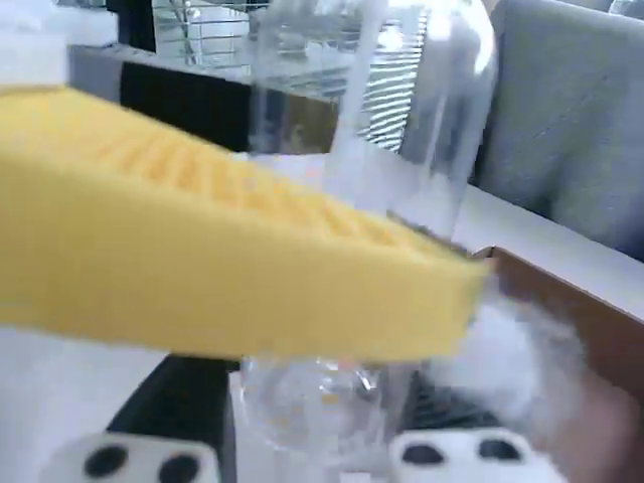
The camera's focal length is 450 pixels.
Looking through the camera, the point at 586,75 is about 431 millimeters away.
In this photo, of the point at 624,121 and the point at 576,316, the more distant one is the point at 624,121.
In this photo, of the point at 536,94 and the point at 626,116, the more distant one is the point at 536,94.
